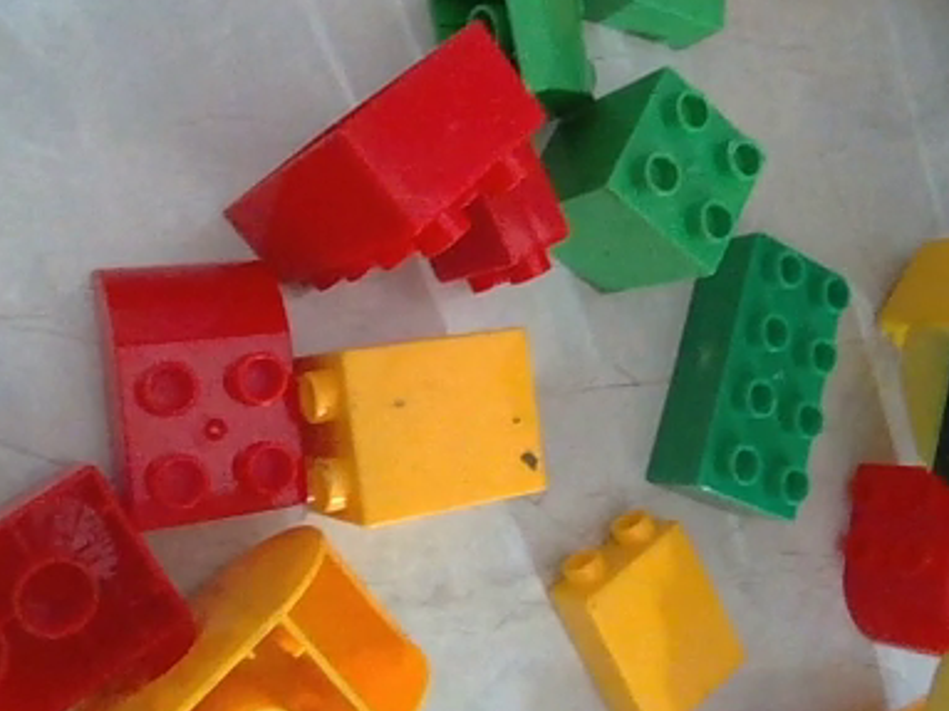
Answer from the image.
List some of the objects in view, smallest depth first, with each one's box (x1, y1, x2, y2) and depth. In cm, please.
- red toy block: [225, 22, 545, 287], 14.1 cm
- red toy block: [94, 263, 307, 530], 17.0 cm
- yellow toy block: [297, 329, 548, 525], 17.6 cm
- red toy block: [431, 161, 570, 292], 18.6 cm
- green toy block: [543, 69, 766, 292], 18.9 cm
- green toy block: [647, 233, 850, 518], 22.5 cm

